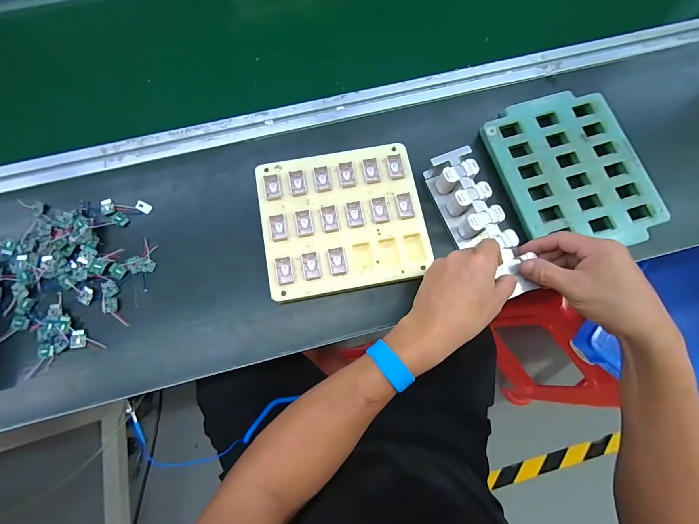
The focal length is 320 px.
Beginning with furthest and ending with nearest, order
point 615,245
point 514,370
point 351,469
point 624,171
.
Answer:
point 514,370
point 624,171
point 351,469
point 615,245

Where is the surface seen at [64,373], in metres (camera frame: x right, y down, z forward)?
(-0.335, 0.131, 0.370)

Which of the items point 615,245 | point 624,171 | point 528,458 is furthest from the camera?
point 528,458

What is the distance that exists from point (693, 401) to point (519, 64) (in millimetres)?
469

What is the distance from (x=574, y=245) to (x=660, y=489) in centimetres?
22.7

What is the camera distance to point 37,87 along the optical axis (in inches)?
41.45

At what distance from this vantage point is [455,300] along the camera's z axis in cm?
29.1

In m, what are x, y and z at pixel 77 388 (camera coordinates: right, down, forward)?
(-0.316, 0.148, 0.367)

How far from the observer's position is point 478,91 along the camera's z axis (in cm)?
47.7

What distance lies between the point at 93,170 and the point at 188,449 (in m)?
0.751

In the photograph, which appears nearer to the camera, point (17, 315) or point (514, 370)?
point (17, 315)

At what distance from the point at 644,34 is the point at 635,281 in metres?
0.473

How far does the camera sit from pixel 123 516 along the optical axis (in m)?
0.861

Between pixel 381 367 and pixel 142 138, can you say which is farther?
pixel 142 138

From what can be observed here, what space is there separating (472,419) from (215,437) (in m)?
0.400

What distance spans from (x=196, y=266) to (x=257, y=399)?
271 millimetres

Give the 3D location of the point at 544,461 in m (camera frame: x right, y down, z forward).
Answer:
(0.626, 0.640, 1.012)

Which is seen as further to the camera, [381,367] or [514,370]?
[514,370]

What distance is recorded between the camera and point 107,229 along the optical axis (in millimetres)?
412

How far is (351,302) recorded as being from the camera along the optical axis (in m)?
0.396

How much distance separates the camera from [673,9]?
835mm

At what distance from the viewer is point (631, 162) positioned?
16.51 inches

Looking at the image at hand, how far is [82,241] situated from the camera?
39.7 centimetres
